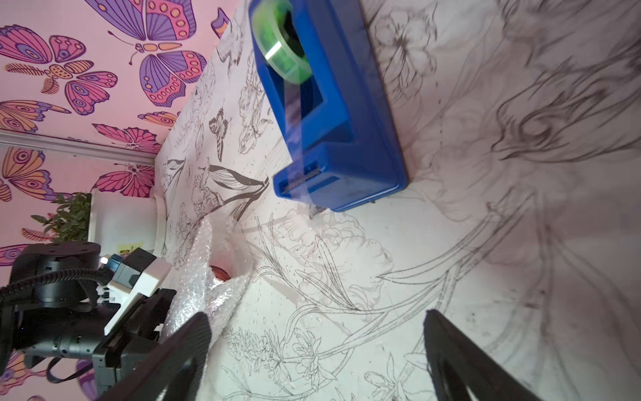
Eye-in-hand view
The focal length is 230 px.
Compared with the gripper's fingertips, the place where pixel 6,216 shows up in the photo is higher.
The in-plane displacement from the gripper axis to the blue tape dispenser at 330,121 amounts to 0.7 centimetres to the right and 6.7 centimetres up.
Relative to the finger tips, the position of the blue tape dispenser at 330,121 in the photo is higher.
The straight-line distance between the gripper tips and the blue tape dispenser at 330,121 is 9.3 centimetres.
